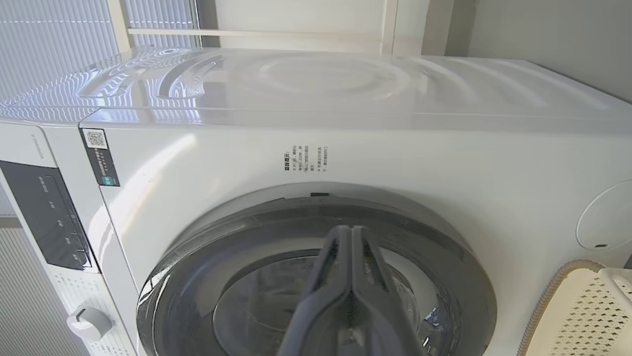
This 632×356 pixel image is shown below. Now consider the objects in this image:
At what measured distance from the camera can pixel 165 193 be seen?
1.271 ft

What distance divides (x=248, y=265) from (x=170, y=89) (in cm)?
22.7

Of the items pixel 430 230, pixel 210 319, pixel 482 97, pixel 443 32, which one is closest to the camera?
pixel 430 230

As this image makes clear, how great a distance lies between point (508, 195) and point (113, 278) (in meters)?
0.486

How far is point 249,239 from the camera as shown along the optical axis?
1.229 ft

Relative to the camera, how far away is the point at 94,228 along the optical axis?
1.352ft

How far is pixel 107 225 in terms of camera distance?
0.409 metres

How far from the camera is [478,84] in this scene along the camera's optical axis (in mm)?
457

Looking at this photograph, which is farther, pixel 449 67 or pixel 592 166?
pixel 449 67

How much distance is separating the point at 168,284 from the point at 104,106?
0.673 ft

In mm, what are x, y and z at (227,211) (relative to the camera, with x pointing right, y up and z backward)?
(-90, -35, -371)

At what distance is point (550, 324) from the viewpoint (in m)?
0.478

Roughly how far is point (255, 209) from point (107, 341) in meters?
0.350

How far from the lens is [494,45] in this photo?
33.23 inches

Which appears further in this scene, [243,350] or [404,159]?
[243,350]

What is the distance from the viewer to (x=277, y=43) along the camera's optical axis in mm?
1113

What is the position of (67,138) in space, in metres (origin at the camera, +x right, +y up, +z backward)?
(-0.244, 0.039, -0.358)

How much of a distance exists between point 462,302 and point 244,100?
34.7 cm

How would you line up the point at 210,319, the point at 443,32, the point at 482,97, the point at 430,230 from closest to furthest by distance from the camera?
the point at 430,230
the point at 482,97
the point at 210,319
the point at 443,32

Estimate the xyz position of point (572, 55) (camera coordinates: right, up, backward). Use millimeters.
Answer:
(443, 212, -572)

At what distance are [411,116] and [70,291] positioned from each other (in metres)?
0.483

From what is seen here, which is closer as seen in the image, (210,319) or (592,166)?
(592,166)

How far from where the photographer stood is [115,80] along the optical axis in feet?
1.475
